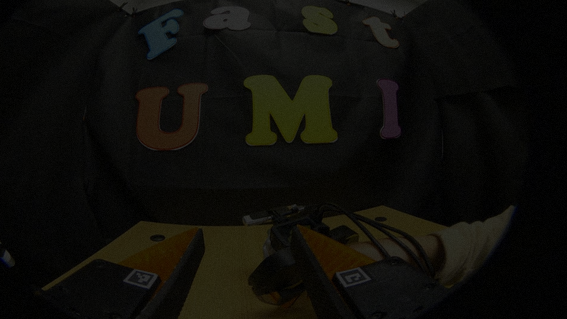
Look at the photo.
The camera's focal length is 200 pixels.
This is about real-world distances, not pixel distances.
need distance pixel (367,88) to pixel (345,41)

~0.308 m

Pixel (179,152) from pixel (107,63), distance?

~0.592 m

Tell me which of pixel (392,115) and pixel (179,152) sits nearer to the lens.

Pixel (179,152)

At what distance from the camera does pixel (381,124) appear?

~0.758 m

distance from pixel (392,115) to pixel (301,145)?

~0.479 m

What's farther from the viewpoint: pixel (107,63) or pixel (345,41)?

Pixel (345,41)

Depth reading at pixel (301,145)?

~0.698 m

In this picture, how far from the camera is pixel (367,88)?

~0.747 m

